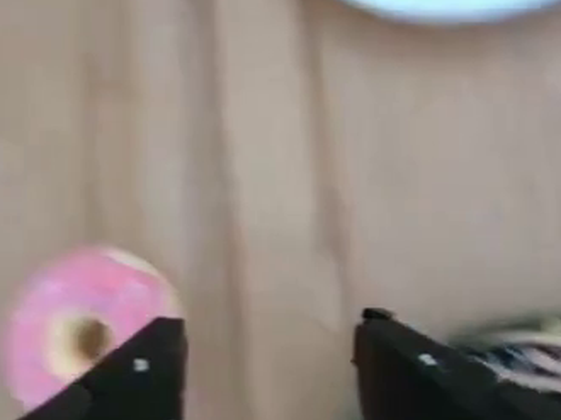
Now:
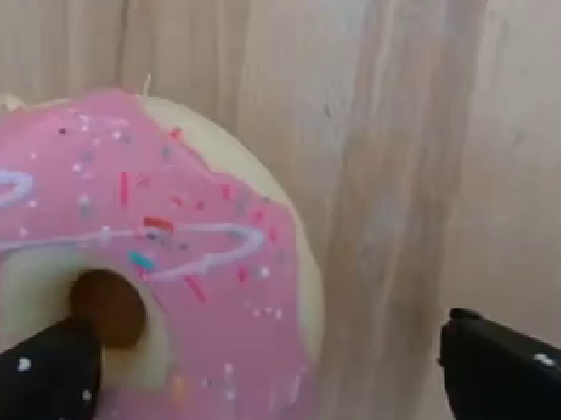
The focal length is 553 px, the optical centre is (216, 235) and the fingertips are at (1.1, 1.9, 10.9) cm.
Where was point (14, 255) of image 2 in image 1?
[57, 317]
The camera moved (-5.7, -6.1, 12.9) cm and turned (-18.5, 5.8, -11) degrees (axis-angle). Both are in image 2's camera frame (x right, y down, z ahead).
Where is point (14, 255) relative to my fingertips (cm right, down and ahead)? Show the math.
In image 1: (57, 317)
Lens distortion: small
With the camera's turn undone = (57, 317) rotated by (18.5, -5.8, 11) degrees = (-4, 98)
Disparity in y = 98 − 255 = -157 px
Pixels from centre = 98 − 235 = -137 px
Depth = (focal length × move down − pixels from centre × move ahead) ÷ disparity = (553 × (-6.1) − (-137) × 12.9) ÷ (-157) = (-3373.3 − (-1767.3)) ÷ (-157) = -1606 ÷ (-157) = 10.2 cm
Right of the camera = (x − centre x) × depth ÷ focal length = (14 − 216) × 10.2 ÷ 553 = -3.7 cm
Down from the camera = (y − centre y) × depth ÷ focal length = (255 − 235) × 10.2 ÷ 553 = 0.4 cm
From the fingertips = (right, down, depth) − fingertips = (-3.7, 0.4, 10.2) − (1.1, 1.9, 10.9) = (-4.8, -1.5, -0.7) cm
Between the fingers? maybe
